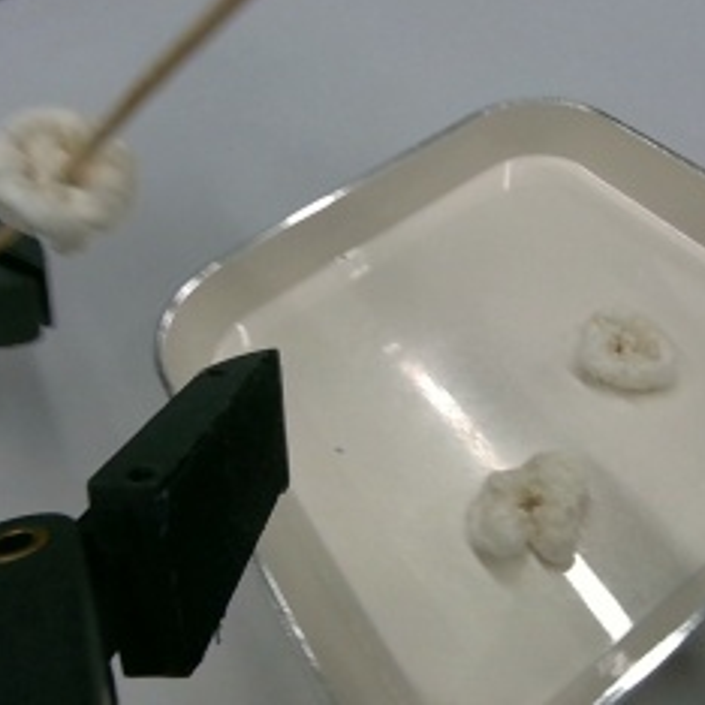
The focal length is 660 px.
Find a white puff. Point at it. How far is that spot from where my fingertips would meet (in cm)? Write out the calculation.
Where the fingertips would meet: pixel (507, 393), depth ≈ 11.2 cm
White puff: pixel (52, 209), depth ≈ 11.2 cm
Forward = object depth − fingertip depth = 11.2 − 11.2 = 0.0 cm
Right of the fingertips ≈ -7.8 cm
Down from the fingertips ≈ -3.2 cm
Straight-line distance = √(forward² + right² + down²) = √(0.0² + (-7.8)² + (-3.2)²) = 8.4 cm
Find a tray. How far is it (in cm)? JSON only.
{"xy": [420, 290], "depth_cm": 19.1}
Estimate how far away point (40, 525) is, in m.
0.060
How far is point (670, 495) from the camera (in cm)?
14.2
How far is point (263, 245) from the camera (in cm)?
19.1
